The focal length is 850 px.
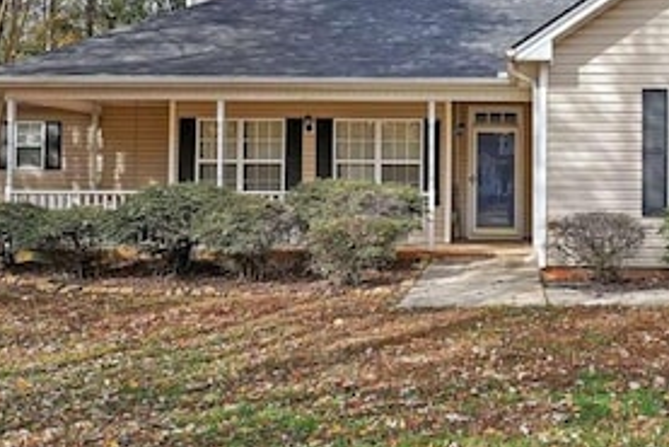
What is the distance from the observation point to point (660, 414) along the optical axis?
509cm

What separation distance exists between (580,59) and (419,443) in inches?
261

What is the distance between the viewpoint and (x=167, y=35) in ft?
47.1

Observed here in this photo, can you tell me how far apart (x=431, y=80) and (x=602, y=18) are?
278 centimetres

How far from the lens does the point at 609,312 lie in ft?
26.8

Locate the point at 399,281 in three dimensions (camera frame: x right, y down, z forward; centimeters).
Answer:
(84, 72, 1070)

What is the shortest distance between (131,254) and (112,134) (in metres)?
3.32

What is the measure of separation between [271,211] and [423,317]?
3348mm

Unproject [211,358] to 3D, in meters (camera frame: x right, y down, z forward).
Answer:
(-0.96, 1.09, 7.34)

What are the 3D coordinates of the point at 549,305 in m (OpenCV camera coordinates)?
(2.22, 0.85, 8.60)

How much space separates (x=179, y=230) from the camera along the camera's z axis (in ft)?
37.0

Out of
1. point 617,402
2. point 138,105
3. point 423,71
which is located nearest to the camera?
point 617,402

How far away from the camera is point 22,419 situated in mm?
6025

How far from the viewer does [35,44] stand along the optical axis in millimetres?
24318

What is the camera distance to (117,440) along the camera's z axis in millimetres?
5452

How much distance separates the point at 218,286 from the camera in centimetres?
1083

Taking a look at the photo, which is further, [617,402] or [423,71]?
[423,71]

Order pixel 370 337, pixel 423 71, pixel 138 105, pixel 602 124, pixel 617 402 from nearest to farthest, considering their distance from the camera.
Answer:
1. pixel 617 402
2. pixel 370 337
3. pixel 602 124
4. pixel 423 71
5. pixel 138 105

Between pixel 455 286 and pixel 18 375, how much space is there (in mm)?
4768

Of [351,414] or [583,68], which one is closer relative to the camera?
[351,414]

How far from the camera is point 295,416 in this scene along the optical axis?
5609mm

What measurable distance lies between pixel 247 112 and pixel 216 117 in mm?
527

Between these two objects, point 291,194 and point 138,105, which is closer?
point 291,194
